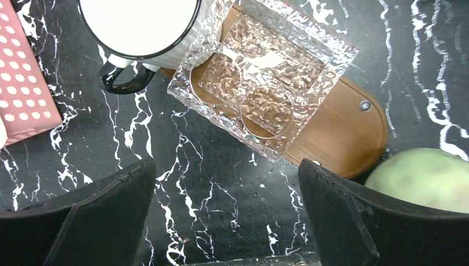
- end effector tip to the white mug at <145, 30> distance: 10cm
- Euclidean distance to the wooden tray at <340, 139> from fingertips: 15cm
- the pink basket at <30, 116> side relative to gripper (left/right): left
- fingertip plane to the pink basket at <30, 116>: 10cm
